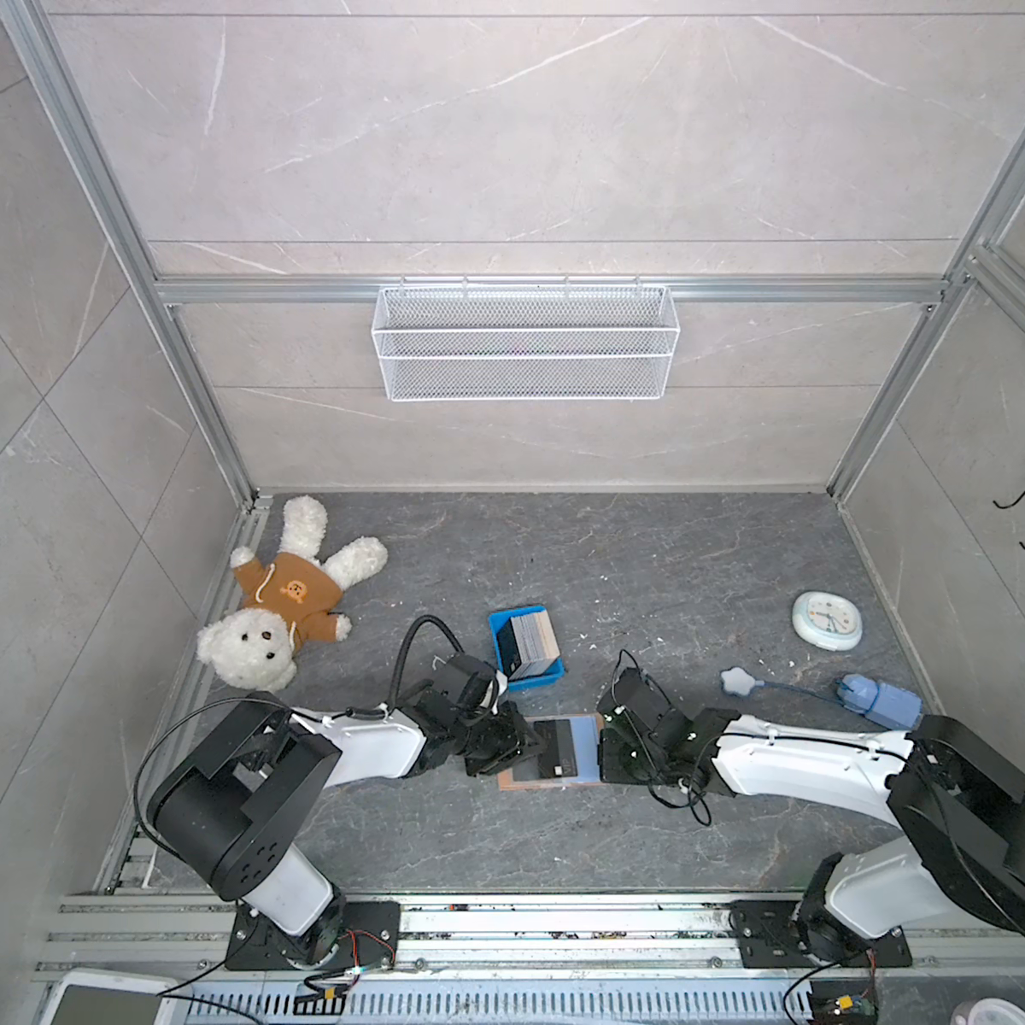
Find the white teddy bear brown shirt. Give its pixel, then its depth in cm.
(289, 596), 97.4 cm
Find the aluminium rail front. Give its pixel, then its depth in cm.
(496, 960), 74.0 cm
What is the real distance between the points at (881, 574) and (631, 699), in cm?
73.9
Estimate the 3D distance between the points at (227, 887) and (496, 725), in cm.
41.2
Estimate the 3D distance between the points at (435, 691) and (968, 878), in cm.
51.6
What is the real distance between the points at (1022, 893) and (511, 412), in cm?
92.3
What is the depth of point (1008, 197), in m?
0.832
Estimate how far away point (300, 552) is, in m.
1.035
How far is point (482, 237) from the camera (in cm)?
89.2
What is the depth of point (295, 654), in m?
0.984
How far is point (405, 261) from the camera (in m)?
0.918
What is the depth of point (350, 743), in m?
0.538
